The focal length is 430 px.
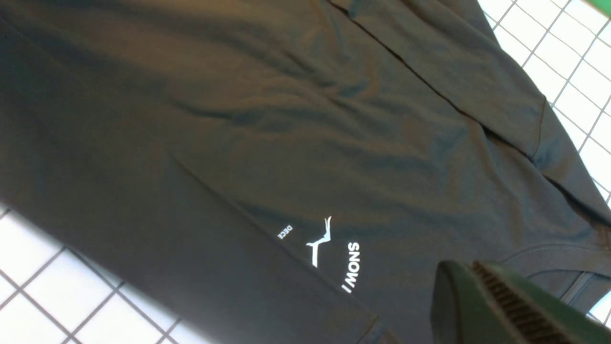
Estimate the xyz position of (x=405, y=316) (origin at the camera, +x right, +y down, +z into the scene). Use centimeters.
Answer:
(7.3, 11.0, 34.9)

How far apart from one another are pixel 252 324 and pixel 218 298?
0.105ft

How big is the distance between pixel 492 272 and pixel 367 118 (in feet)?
1.005

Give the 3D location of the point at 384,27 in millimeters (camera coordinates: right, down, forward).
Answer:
(70, -151, 431)

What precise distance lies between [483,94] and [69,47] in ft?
1.238

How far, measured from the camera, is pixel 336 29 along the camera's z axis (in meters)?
0.419

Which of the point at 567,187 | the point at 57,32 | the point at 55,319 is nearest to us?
the point at 55,319

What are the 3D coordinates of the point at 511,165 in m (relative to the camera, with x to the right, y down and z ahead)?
(0.187, -0.014, 0.412)

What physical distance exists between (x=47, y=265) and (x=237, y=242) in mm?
134

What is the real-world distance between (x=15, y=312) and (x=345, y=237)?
0.244 meters

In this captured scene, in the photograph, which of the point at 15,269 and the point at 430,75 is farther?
the point at 430,75

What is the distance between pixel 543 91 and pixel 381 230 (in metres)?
0.240

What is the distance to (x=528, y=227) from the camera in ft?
1.301

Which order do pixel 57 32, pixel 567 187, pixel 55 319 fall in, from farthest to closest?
pixel 567 187
pixel 57 32
pixel 55 319

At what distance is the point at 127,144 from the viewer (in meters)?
0.345

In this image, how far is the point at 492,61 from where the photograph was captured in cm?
44.6

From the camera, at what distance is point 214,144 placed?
360 mm

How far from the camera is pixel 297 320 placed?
33.2cm

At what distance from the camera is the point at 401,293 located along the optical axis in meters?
0.354

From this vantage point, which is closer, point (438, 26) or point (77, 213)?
point (77, 213)

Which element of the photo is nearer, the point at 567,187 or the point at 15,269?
the point at 15,269

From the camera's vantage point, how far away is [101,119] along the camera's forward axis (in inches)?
13.67

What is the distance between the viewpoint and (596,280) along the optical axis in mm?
394
